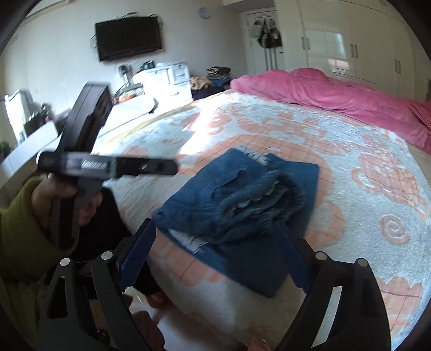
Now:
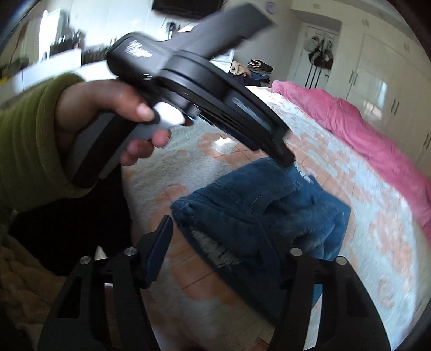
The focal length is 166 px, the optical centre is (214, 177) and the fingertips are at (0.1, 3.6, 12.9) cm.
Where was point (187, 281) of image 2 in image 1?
[180, 272]
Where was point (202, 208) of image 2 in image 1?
[165, 212]
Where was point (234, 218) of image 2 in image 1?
[189, 211]
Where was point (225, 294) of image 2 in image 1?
[209, 274]
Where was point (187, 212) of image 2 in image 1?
[158, 219]
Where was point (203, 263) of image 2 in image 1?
[187, 254]
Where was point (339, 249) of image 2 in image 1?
[308, 207]
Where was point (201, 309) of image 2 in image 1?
[199, 293]
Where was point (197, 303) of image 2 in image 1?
[193, 288]
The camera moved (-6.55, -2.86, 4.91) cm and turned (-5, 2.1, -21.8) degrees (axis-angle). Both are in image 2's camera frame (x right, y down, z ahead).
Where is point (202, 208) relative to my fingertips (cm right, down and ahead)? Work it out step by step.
Same point in image 1: (165, 212)
Lens distortion: too large to triangulate
Depth by eye ≈ 16.2 cm
Right of the camera = (x - centre x) * depth / focal length = (202 - 214) * 16.2 / 166 = -1.2 cm
Down from the camera = (y - centre y) * depth / focal length = (208 - 177) * 16.2 / 166 = 3.0 cm
Offset = (right, down, depth) - fingertips = (-1.2, 3.0, 16.2) - (0.1, 3.6, 12.9) = (-1.3, -0.6, 3.3) cm
Between the fingers? no
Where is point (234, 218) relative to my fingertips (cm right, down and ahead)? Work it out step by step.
Same point in image 1: (189, 211)
Lens distortion: small
With the camera's turn undone = (189, 211) rotated by (5, -2.1, 21.8) degrees = (175, 184)
Disparity in x = 175 - 234 = -59 px
Pixels from centre = 175 - 214 = -39 px
Depth = (focal length * move right - pixels from centre * move ahead) / disparity = (166 * (-6.55) - (-39) * 4.91) / (-59) = (-1087.3 - (-191.49)) / (-59) = -895.81 / (-59) = 15.2 cm
Right of the camera = (x - centre x) * depth / focal length = (234 - 214) * 15.2 / 166 = 1.8 cm
Down from the camera = (y - centre y) * depth / focal length = (218 - 177) * 15.2 / 166 = 3.8 cm
Offset = (right, down, depth) - fingertips = (1.8, 3.8, 15.2) - (0.1, 3.6, 12.9) = (1.7, 0.2, 2.3) cm
Between the fingers? no
